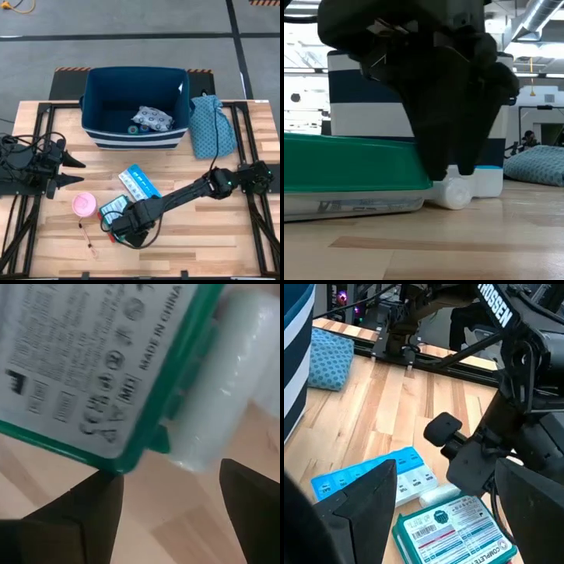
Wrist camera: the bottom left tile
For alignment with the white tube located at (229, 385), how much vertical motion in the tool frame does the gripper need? 3.7 cm up
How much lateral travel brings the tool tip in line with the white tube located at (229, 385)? 2.0 cm to the right
